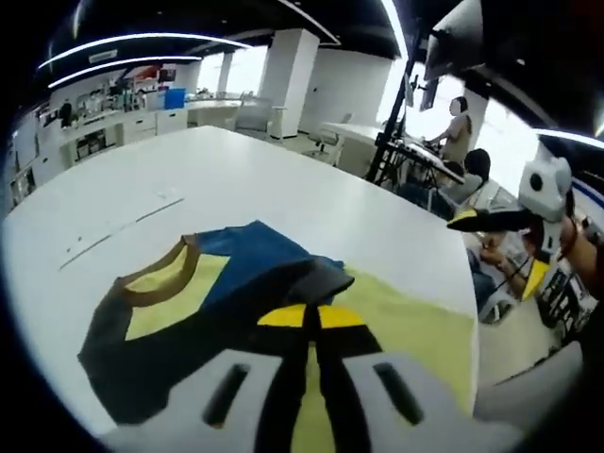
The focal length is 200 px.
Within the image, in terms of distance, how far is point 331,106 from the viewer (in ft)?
14.585

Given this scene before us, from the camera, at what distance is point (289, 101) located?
376.8 cm

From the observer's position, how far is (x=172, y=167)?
415 mm

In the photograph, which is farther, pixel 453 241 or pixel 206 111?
pixel 206 111

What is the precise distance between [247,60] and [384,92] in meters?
3.908

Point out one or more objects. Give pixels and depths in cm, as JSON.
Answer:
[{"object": "yellow-green template mat", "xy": [420, 329], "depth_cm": 20.2}, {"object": "large white table", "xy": [237, 179], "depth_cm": 42.5}, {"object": "folded garment", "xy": [217, 301], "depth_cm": 18.2}]

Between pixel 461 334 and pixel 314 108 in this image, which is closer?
pixel 461 334

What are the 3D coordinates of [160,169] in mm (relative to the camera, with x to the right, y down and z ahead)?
(-384, -134, 396)

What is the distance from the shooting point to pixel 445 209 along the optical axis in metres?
1.383

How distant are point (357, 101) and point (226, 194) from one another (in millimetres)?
4916

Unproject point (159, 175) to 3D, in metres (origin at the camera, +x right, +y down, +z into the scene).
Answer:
(-0.364, -0.112, 0.371)

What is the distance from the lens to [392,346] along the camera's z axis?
18.0 cm

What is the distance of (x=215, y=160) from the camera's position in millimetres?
494

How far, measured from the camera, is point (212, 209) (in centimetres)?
31.7

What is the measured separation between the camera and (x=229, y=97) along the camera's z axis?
13.167ft

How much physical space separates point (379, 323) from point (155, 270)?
28.3 centimetres

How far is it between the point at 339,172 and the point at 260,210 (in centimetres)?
34.7

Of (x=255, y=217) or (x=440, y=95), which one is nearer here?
(x=255, y=217)
